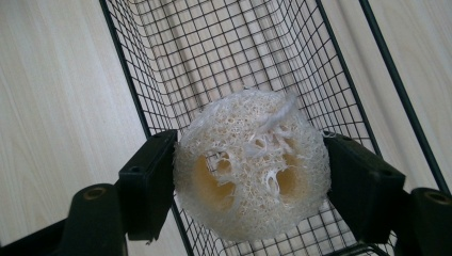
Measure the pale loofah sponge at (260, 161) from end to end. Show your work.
True size ≈ 5.3 cm
Edges: (179, 199), (320, 134)
Size in pixels = √((320 − 179)² + (199 − 134)²) = 155 px
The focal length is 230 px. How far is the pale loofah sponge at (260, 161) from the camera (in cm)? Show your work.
Distance from the camera = focal length × true size ÷ size in pixels = 230 × 5.3 ÷ 155 = 7.9 cm
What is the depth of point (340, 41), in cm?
23.8
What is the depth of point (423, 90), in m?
0.231
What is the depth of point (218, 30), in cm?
24.4
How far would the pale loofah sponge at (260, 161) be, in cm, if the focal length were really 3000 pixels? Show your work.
Distance from the camera = focal length × true size ÷ size in pixels = 3000 × 5.3 ÷ 155 = 102.6 cm
